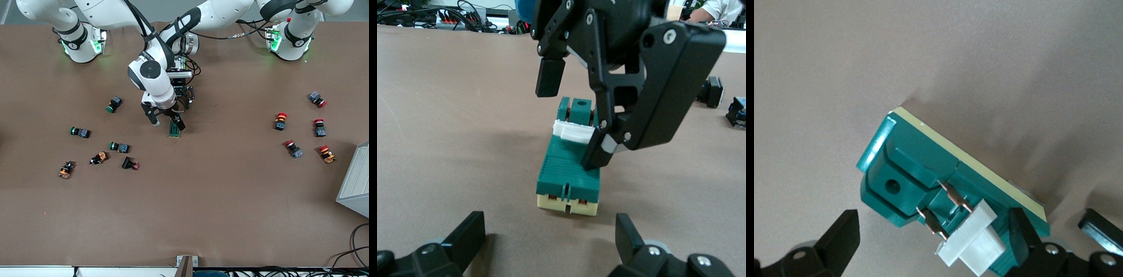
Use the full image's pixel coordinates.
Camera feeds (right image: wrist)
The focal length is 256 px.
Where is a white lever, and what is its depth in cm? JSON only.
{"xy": [973, 246], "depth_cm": 12.8}
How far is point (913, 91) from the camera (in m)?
0.17
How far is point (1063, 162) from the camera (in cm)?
16.1
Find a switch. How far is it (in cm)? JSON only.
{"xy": [927, 168], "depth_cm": 12.9}
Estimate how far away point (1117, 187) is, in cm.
15.8
